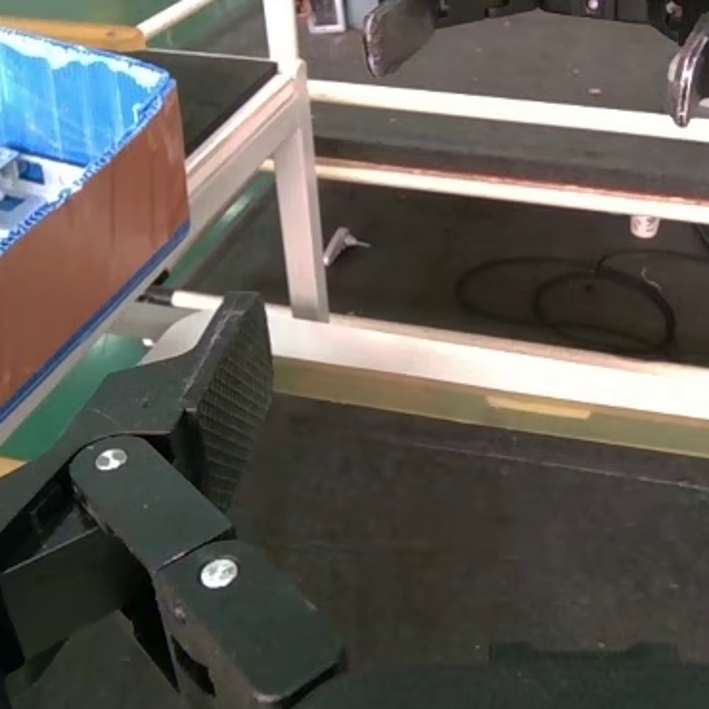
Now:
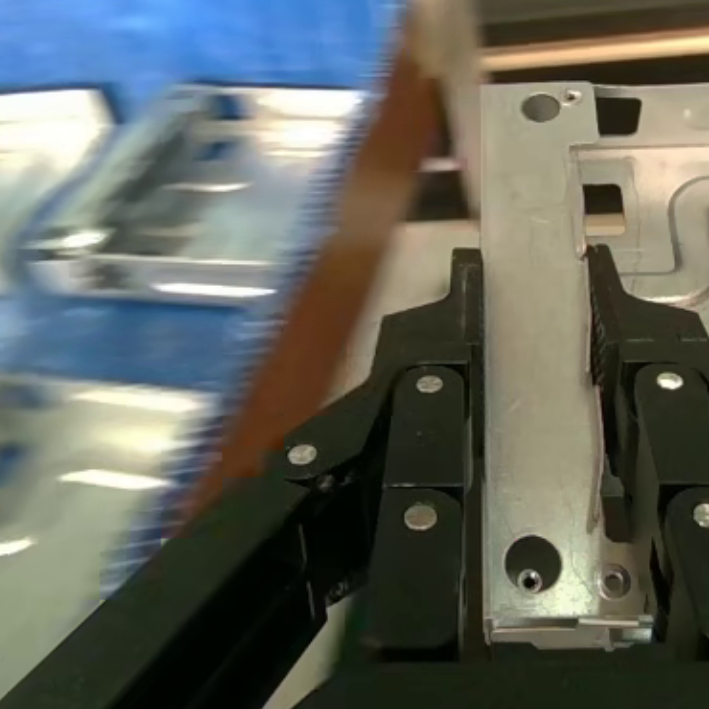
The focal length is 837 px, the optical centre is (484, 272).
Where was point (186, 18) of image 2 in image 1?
[11, 97]
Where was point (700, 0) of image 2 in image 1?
[542, 159]
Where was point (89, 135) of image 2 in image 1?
out of view
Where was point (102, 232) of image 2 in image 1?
out of view
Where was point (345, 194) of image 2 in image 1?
[15, 251]
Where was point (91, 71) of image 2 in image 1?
out of view
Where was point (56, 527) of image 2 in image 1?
out of view
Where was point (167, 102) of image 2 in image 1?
out of view
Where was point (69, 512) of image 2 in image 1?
out of view
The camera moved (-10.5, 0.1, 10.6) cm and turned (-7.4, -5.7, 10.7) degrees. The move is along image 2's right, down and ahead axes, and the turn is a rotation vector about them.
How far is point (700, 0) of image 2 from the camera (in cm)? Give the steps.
In image 1: (542, 159)
Lens distortion: small
Corrected for the turn = (542, 159) rotated by (7.4, 5.7, -10.7) degrees = (596, 28)
Parallax in x = 596 − 700 = -104 px
Pixels from centre = 596 − 484 = 112 px
Depth = (focal length × move right − pixels from centre × move ahead) / parallax = (837 × (-10.5) − 112 × 10.6) / (-104) = (-8788.5 − 1187.2) / (-104) = -9975.7 / (-104) = 95.9 cm
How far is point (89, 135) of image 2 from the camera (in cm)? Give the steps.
In image 1: out of view, so can't triangulate
Depth ≈ 37.8 cm
